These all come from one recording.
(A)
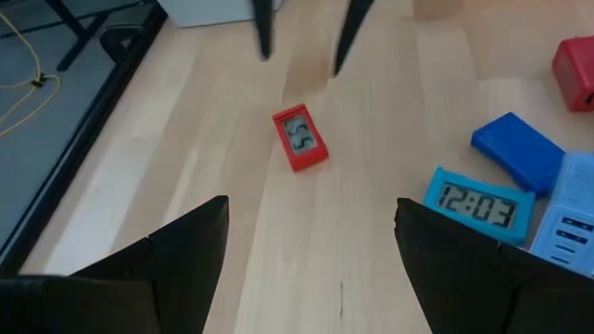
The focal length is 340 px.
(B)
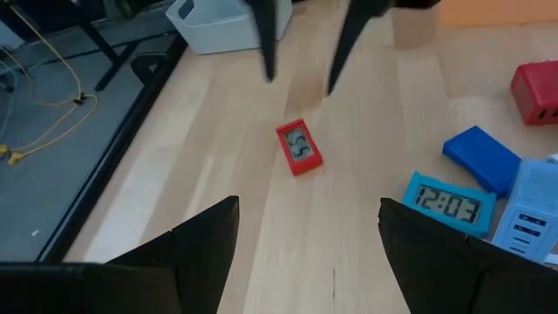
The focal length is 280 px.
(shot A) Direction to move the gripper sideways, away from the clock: left.
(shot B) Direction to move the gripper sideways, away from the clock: left.
